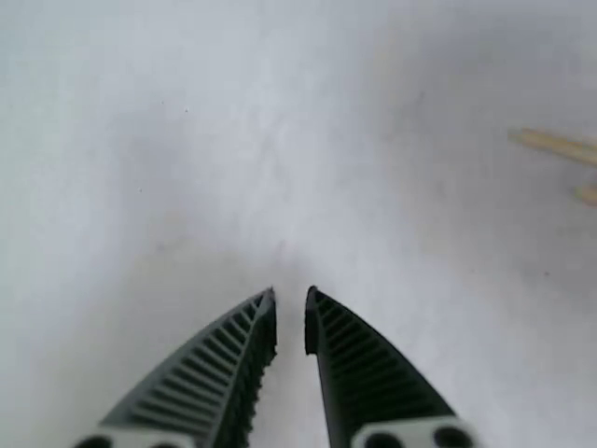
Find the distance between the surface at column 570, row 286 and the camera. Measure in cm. 13.6 cm from the camera.
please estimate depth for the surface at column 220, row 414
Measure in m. Approximately 0.084 m.
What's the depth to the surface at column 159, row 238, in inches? Approximately 6.9 in.
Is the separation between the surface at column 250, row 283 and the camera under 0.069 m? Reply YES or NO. NO.
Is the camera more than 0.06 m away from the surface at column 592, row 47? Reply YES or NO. YES.
